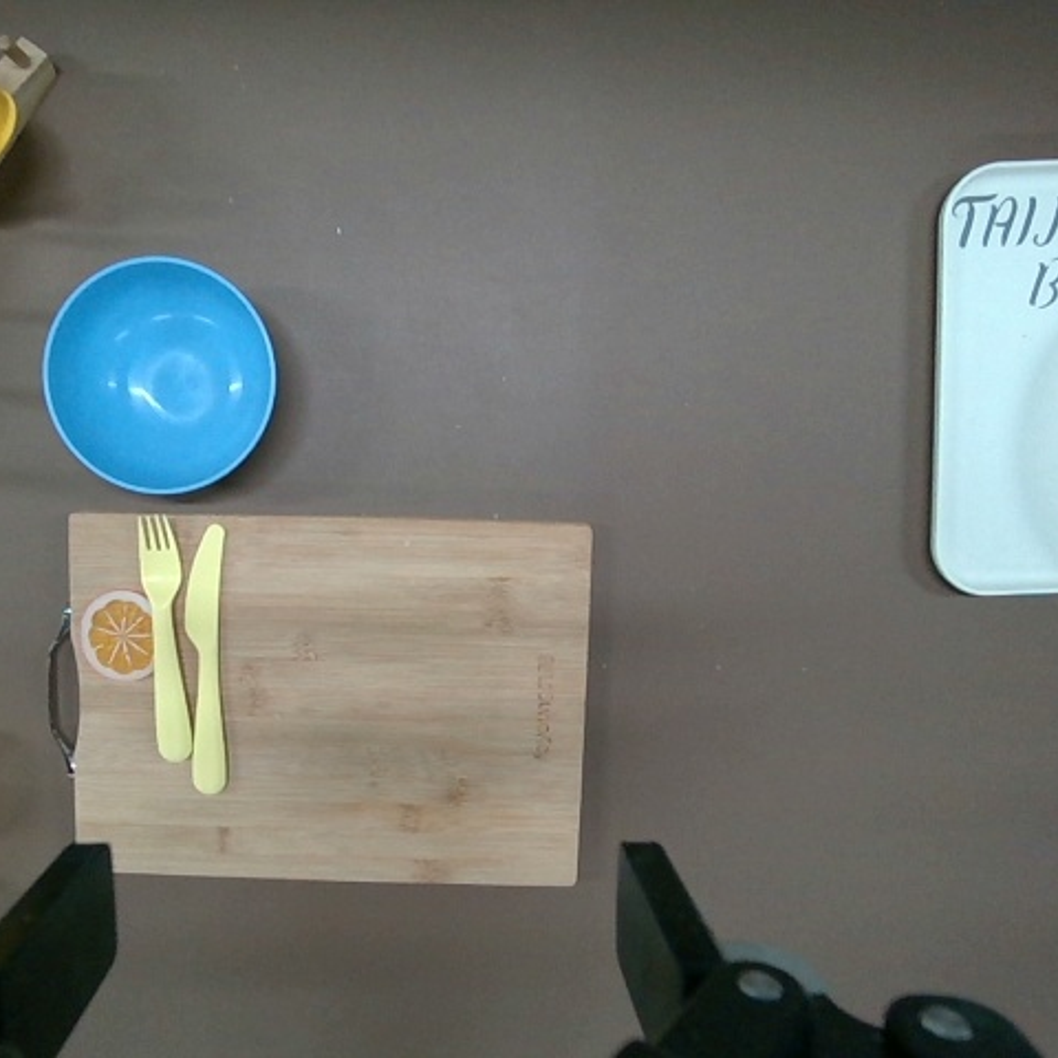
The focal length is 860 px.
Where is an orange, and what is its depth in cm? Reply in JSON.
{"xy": [117, 633], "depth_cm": 54.3}
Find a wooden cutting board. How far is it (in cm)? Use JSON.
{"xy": [406, 655], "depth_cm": 54.5}
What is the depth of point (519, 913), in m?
0.57
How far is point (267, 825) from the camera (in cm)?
55.7
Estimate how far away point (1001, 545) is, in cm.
54.3
